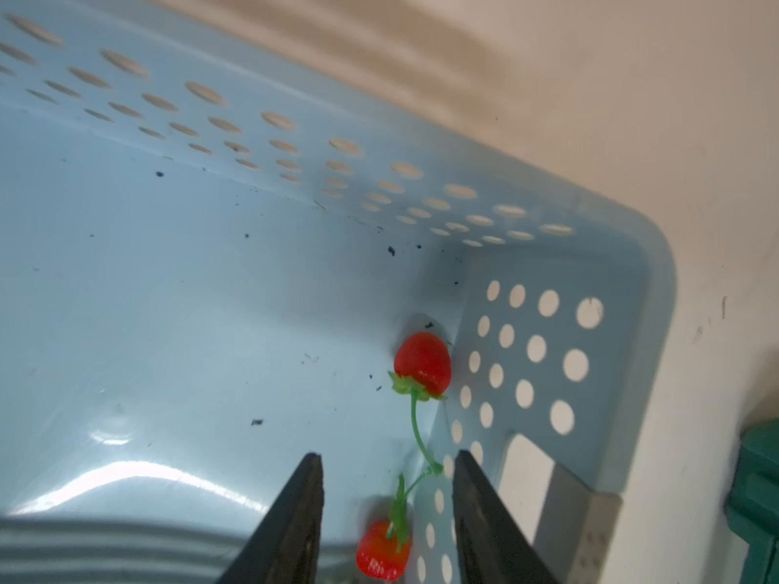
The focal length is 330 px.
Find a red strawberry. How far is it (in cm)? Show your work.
Position in the image: (382, 556)
Endpoints: (359, 543), (408, 557)
Span in pixels = sqrt((408 - 359)^2 + (557 - 543)^2) = 51 px
Physical span ≈ 2.3 cm
Distance from the camera = focal length * physical span / span in pixels = 330 * 2.3 / 51 = 14.9 cm
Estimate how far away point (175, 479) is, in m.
0.137
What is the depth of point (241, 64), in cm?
6.3
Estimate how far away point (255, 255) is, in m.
0.138
